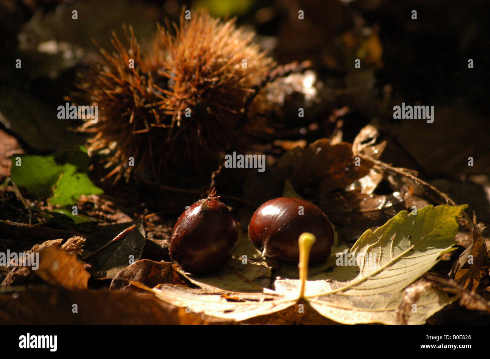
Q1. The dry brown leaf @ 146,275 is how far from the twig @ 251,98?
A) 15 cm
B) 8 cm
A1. B

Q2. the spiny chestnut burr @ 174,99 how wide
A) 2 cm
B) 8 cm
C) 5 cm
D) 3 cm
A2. B

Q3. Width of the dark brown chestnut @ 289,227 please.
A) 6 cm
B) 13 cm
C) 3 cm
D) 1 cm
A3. C

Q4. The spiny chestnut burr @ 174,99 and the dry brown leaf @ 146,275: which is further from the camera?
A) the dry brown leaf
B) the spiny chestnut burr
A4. B

